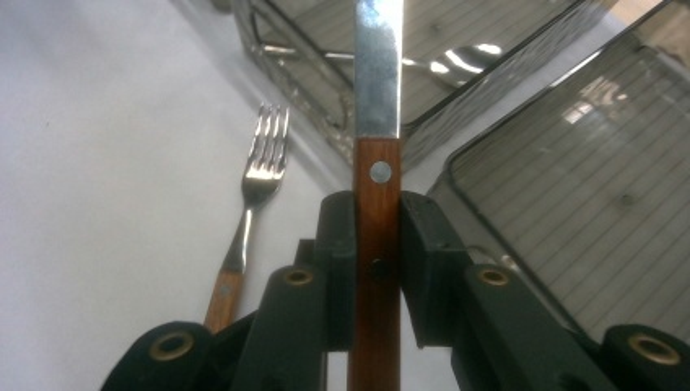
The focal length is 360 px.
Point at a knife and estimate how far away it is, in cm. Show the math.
Pixel: (375, 354)
Endpoints: (355, 195), (399, 195)
Apparent size = 399 - 355 = 44 px
True size: about 1.1 cm
Depth = focal length * true size / apparent size = 360 * 1.1 / 44 = 9.0 cm
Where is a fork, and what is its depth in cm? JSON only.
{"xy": [267, 160], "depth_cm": 22.7}
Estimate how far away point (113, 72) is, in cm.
24.6
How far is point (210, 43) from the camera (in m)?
0.259
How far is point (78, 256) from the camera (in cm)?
19.9
